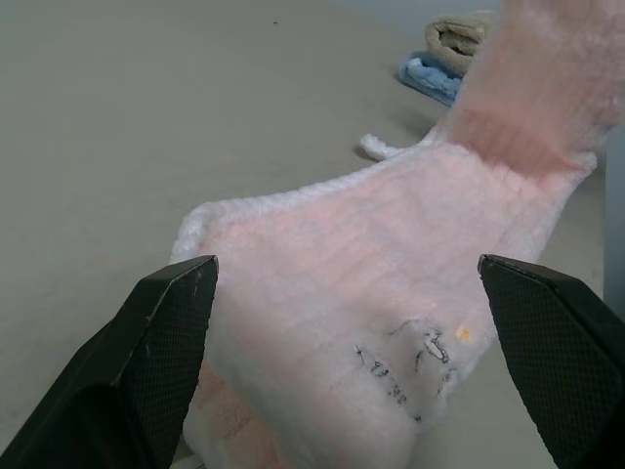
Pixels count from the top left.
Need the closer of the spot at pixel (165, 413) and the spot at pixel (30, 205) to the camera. spot at pixel (165, 413)
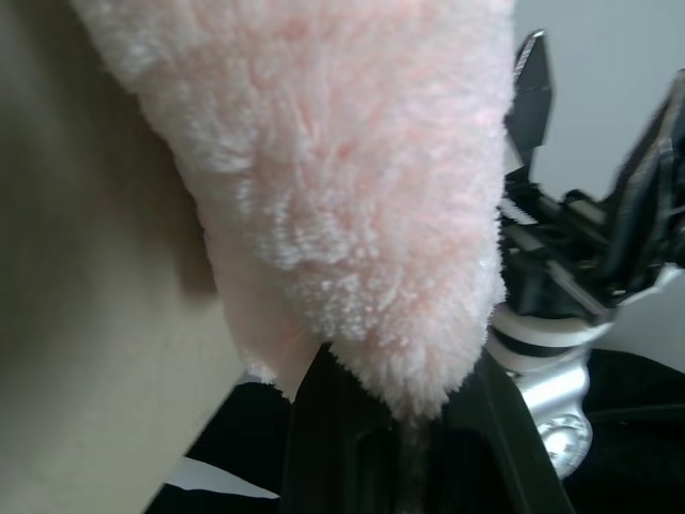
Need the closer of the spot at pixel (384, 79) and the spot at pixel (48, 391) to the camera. spot at pixel (384, 79)
